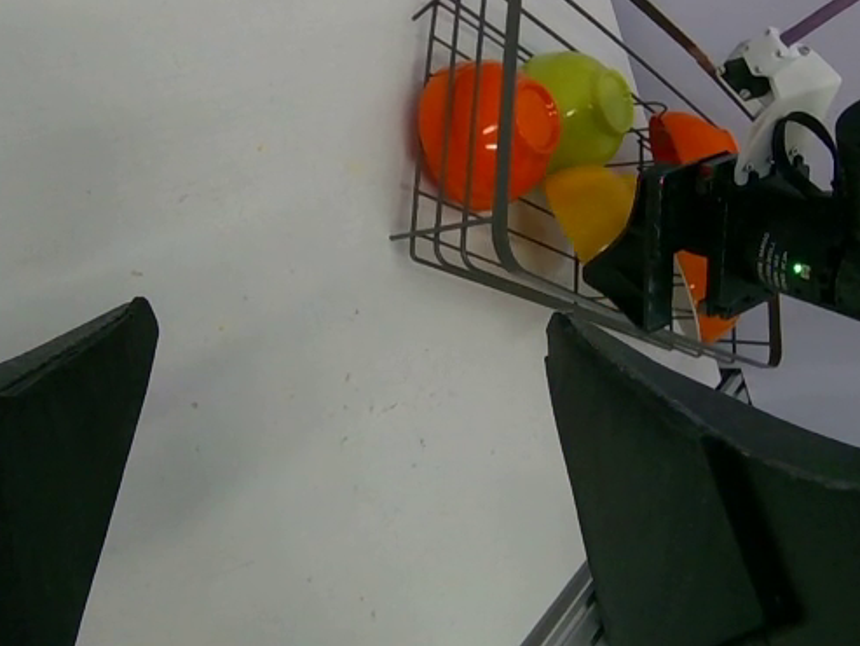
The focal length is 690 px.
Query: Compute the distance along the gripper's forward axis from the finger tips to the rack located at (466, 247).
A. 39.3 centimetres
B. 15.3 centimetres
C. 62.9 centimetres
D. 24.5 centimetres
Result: D. 24.5 centimetres
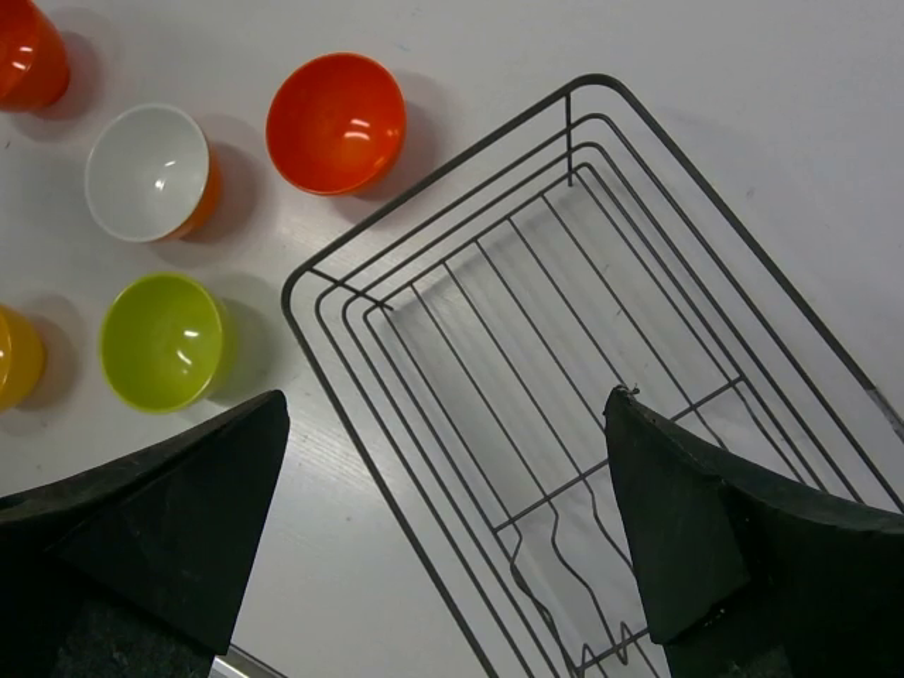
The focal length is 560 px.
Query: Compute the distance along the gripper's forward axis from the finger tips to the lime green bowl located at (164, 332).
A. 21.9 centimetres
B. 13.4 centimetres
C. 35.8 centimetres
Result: A. 21.9 centimetres
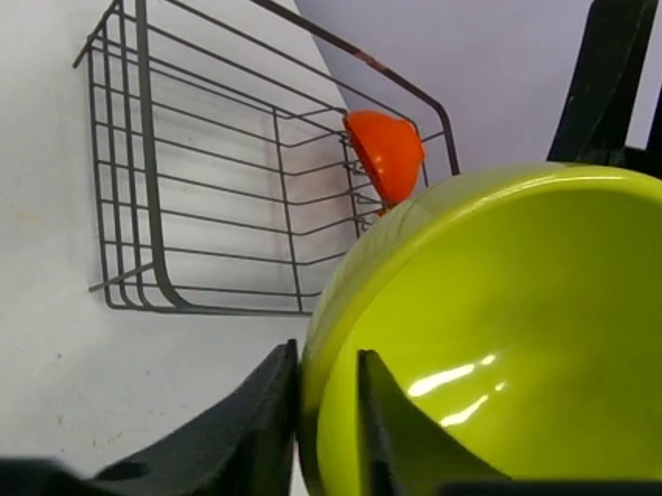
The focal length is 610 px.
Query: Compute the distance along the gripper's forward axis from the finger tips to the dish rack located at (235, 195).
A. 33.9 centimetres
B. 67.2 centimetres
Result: A. 33.9 centimetres
